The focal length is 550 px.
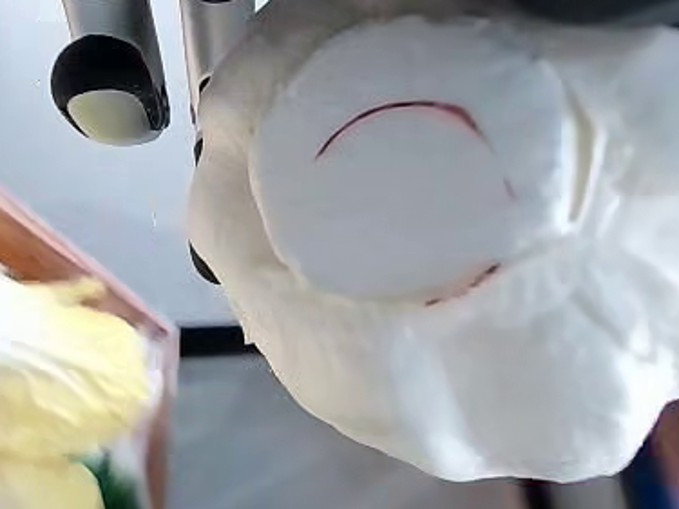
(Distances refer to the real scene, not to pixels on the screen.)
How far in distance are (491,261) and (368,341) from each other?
0.02 m

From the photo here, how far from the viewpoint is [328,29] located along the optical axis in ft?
0.28

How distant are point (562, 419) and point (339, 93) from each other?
6.0cm

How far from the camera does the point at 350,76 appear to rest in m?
0.08

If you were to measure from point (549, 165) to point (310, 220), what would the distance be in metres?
0.03

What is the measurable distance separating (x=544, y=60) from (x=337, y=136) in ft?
0.10

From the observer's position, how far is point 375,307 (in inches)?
3.45

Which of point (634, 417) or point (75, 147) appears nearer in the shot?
point (634, 417)

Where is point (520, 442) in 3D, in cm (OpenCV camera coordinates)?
(2.9, 3.1, 9.4)

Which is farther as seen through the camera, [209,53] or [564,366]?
[209,53]

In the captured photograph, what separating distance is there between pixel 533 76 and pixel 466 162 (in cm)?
1.3

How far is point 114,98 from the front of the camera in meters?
0.12

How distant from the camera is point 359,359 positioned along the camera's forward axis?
8.9 cm

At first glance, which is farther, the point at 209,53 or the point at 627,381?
the point at 209,53

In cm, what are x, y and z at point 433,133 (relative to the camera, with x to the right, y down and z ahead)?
(1.3, -1.8, 8.0)

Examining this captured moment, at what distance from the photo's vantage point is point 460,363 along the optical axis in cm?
9.0

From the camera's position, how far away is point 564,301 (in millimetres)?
79

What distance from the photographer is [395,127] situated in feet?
0.27

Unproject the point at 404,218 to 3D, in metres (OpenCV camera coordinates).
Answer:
(0.010, -0.006, 0.083)

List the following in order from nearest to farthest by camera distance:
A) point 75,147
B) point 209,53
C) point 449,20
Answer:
point 449,20, point 209,53, point 75,147

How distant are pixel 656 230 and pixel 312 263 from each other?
46mm

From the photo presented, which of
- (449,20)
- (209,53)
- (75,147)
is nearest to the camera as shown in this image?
(449,20)

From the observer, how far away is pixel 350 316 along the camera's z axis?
89mm
